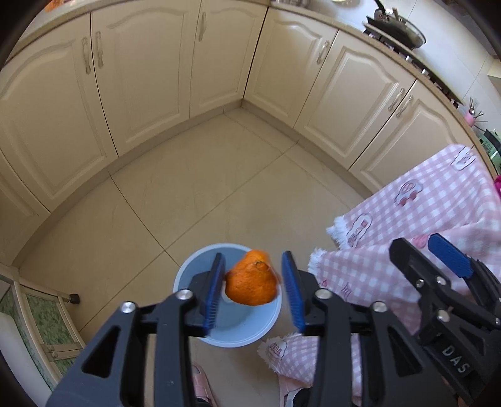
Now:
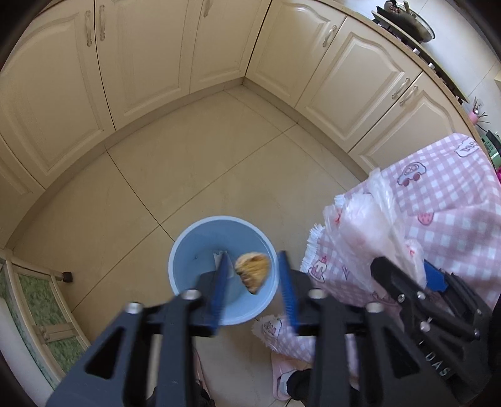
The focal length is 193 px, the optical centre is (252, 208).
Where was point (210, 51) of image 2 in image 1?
[207, 75]
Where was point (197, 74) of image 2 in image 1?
[196, 98]
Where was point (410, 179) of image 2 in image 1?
[407, 198]
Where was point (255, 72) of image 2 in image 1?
[253, 94]
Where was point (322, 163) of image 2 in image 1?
[323, 182]
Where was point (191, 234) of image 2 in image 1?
[195, 262]
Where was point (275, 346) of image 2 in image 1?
[278, 367]
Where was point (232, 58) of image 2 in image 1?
[229, 81]
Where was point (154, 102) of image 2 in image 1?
[155, 128]
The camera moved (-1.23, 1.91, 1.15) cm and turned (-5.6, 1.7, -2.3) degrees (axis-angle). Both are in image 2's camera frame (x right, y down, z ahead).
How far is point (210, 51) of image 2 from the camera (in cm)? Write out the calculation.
In image 1: (207, 75)
Lens distortion: too large to triangulate
Estimated depth ≈ 70.2 cm
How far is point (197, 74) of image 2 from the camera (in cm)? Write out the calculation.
In image 1: (196, 98)
Lens distortion: too large to triangulate
Estimated depth ≈ 78.1 cm
